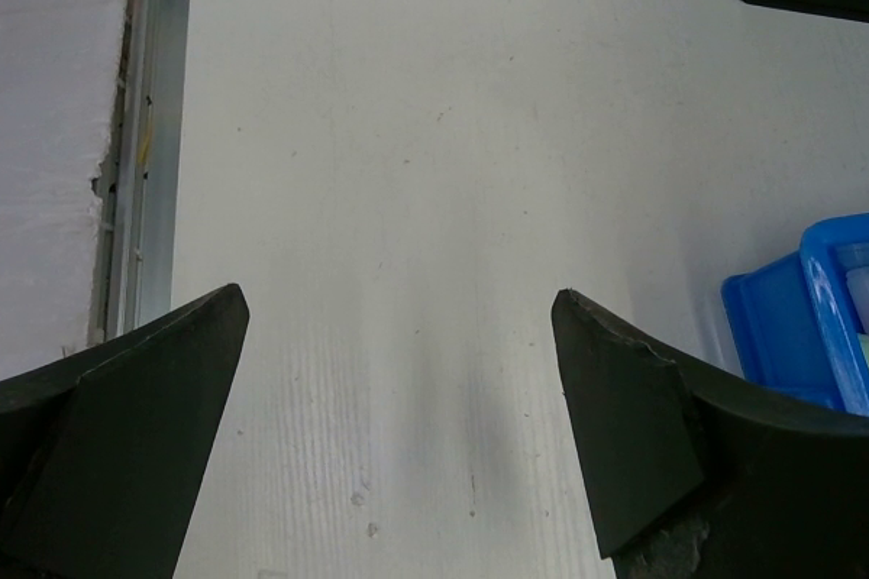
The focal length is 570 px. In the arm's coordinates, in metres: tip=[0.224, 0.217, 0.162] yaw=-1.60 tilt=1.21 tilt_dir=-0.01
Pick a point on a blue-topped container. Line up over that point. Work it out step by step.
Blue-topped container: pixel (795, 326)
Spot straight below the gripper: (422, 363)
Error right in the picture ~ 0.155 m
Error up in the picture ~ 0.009 m
Picture right, in the arm's axes = (cos(yaw), sin(yaw)) = (cos(-1.60), sin(-1.60)) = (-0.029, -1.000)
Picture up, in the arm's axes = (-sin(yaw), cos(yaw)) = (1.000, -0.029)
Move = error right * picture right + error up * picture up = 0.155 * (-0.029, -1.000) + 0.009 * (1.000, -0.029) = (0.005, -0.155) m
New position = tip + move = (0.224, 0.217) + (0.005, -0.155) = (0.229, 0.062) m
Length of the move = sqrt(0.005**2 + (-0.155)**2) = 0.155 m
Already lined up (within 0.02 m)? 0.155 >= 0.02, so no
